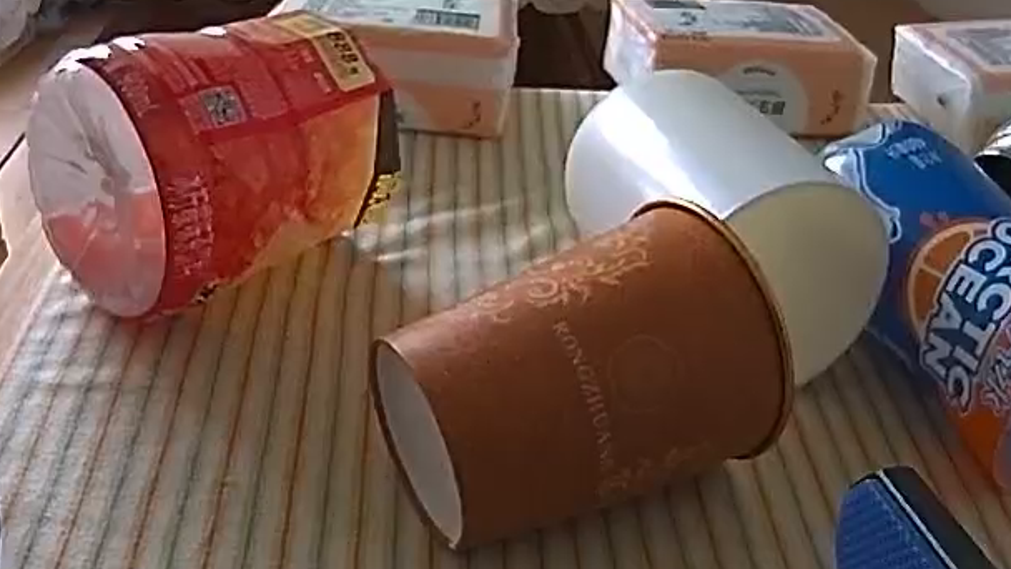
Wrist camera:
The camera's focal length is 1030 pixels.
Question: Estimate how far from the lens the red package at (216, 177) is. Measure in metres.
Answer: 0.281m.

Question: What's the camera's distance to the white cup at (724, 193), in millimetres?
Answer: 268mm.

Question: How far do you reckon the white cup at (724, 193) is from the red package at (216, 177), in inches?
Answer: 5.5in.

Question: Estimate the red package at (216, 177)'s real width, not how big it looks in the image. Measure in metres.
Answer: 0.076m.

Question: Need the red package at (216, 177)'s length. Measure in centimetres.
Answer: 11.2cm.

